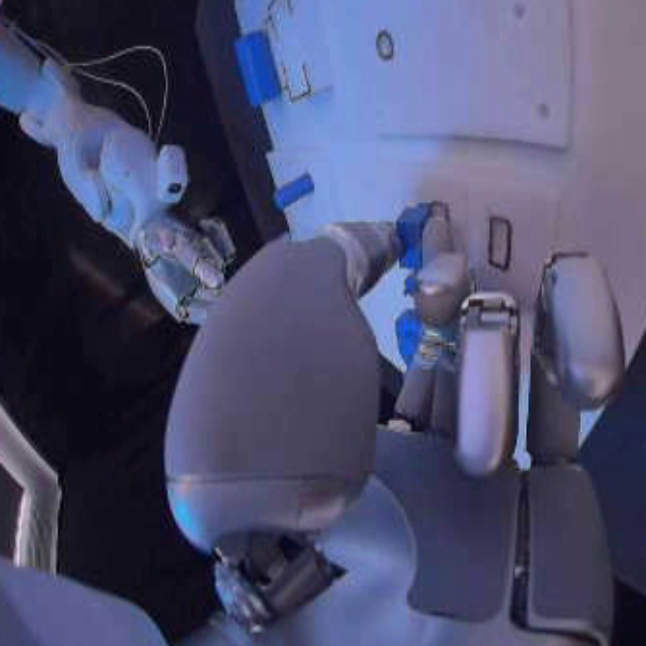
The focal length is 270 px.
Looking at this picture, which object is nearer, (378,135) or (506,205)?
(506,205)

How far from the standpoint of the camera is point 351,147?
171mm

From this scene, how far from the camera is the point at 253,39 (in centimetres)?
18.9

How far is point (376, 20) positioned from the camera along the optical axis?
0.310 feet

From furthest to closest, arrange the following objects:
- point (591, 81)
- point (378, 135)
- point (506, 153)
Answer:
1. point (378, 135)
2. point (506, 153)
3. point (591, 81)

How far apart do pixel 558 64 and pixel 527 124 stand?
0.023m

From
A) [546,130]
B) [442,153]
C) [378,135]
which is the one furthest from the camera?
[378,135]

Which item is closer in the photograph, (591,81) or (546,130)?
(591,81)

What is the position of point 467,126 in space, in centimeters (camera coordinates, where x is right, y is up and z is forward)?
(6.1, 6.8, 8.7)

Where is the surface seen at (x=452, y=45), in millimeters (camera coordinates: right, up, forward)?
(49, 91, 72)

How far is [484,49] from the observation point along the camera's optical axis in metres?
0.062

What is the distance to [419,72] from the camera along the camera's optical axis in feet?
0.304

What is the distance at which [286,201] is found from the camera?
23.3 centimetres

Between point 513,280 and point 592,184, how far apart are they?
57mm

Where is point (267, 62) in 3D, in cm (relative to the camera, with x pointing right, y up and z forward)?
(-6.5, 19.7, 20.2)

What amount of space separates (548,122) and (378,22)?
3.69 inches

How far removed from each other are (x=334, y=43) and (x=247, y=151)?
37.1 cm

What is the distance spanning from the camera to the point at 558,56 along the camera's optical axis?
42mm

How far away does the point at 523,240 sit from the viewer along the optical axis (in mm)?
92

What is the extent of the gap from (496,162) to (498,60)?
37mm

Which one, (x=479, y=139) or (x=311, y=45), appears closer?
(x=479, y=139)

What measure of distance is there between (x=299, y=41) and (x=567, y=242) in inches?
7.35

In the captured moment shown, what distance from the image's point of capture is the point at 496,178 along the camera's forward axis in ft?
0.299
